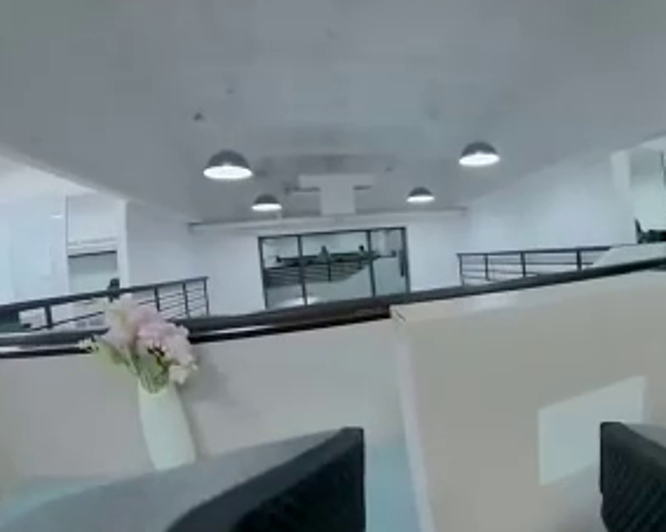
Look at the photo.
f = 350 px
point (313, 338) depth (from camera):
636 millimetres
camera-to-point (435, 97) distance:
4522 millimetres
closer: point (327, 444) or point (256, 423):
Point (327, 444)
camera depth of point (275, 273):
7770 millimetres
